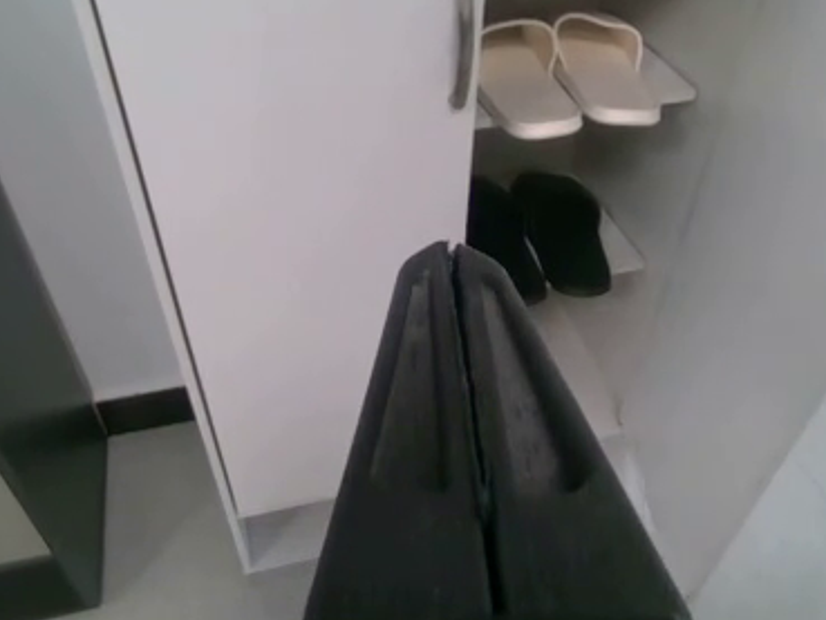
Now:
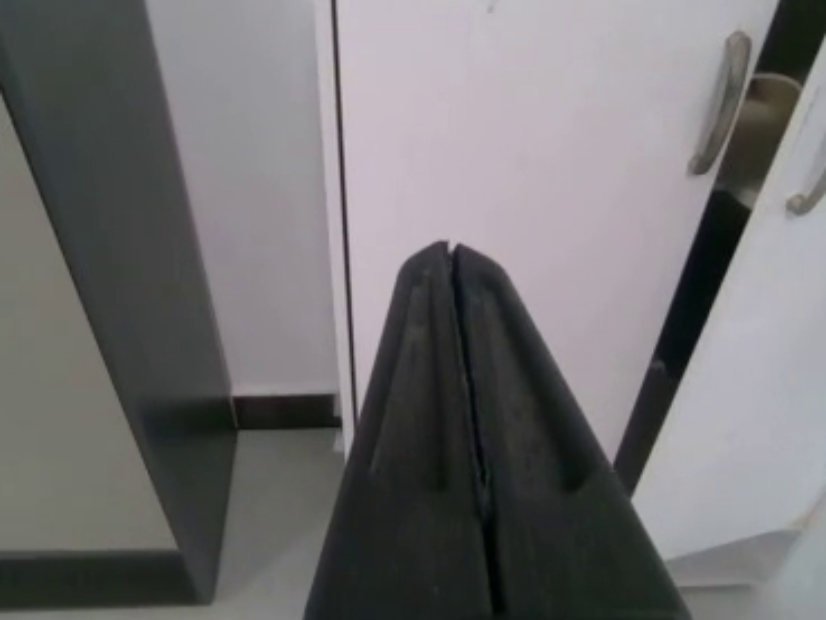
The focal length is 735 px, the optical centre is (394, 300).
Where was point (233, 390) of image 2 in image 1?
[95, 396]
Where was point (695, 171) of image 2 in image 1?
[454, 106]
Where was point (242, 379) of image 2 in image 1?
[102, 383]
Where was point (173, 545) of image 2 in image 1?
[45, 550]
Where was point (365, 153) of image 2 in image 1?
[150, 123]
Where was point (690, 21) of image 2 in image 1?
out of view
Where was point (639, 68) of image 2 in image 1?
[383, 18]
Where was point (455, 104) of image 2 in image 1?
[224, 67]
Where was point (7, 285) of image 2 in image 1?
out of view
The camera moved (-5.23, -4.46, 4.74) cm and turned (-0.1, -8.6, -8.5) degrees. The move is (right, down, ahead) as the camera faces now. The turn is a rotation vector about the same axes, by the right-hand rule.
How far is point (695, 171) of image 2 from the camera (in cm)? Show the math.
Match in image 1: (454, 106)
Lens distortion: small
Corrected for the turn = (454, 106) rotated by (0.1, 8.6, 8.5) degrees = (596, 119)
Parallax in x = 596 - 695 = -99 px
Pixels from centre = 596 - 394 = 202 px
Depth = (focal length * move right - pixels from centre * move ahead) / parallax = (735 * (-5.23) - 202 * 4.74) / (-99) = (-3844.05 - 957.48) / (-99) = -4801.53 / (-99) = 48.5 cm
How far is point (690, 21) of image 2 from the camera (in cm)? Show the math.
Match in image 1: out of view, so can't triangulate
Depth: about 41.9 cm
